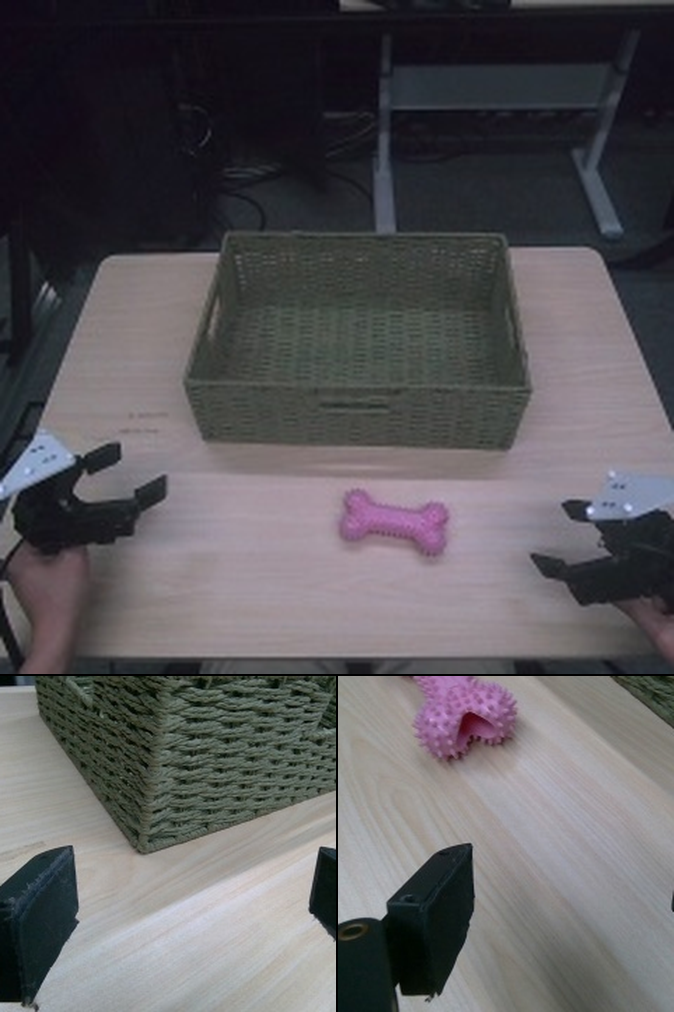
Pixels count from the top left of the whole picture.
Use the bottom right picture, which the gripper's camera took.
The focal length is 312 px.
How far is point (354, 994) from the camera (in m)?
0.05
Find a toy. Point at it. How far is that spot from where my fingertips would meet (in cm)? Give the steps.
Where the fingertips would meet: pixel (567, 858), depth ~ 11.2 cm
Toy: pixel (463, 708), depth ~ 16.7 cm
Forward = object depth - fingertip depth = 16.7 - 11.2 = 5.5 cm
Right of the fingertips ~ -5.2 cm
Down from the fingertips ~ -7.8 cm
Distance = sqrt(forward**2 + right**2 + down**2) = sqrt(5.5**2 + (-5.2)**2 + (-7.8)**2) = 10.9 cm
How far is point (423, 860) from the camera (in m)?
0.16
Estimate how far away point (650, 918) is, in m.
0.14
